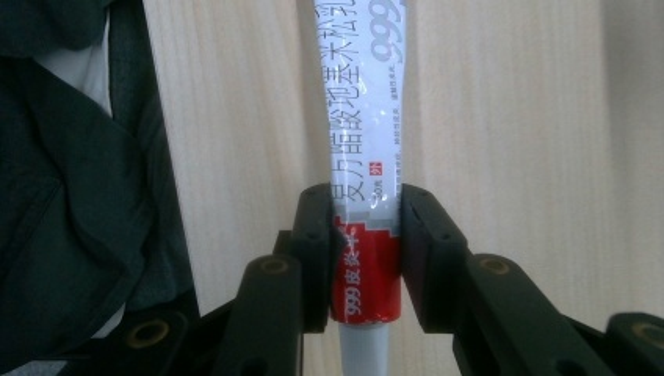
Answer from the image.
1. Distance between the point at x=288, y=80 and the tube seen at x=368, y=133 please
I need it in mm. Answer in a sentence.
A straight line from the point at x=288, y=80 to the tube seen at x=368, y=133 would be 47 millimetres long.
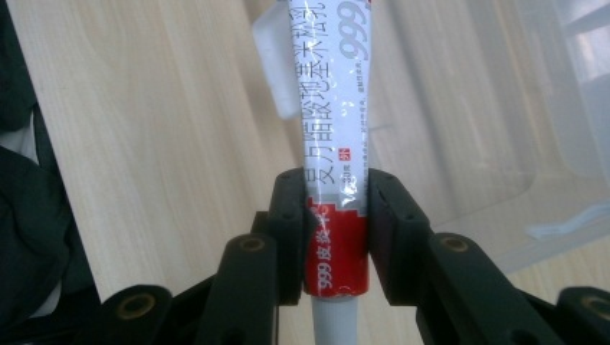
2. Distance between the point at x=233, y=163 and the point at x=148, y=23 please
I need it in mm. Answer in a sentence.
A straight line from the point at x=233, y=163 to the point at x=148, y=23 would be 132 millimetres long.
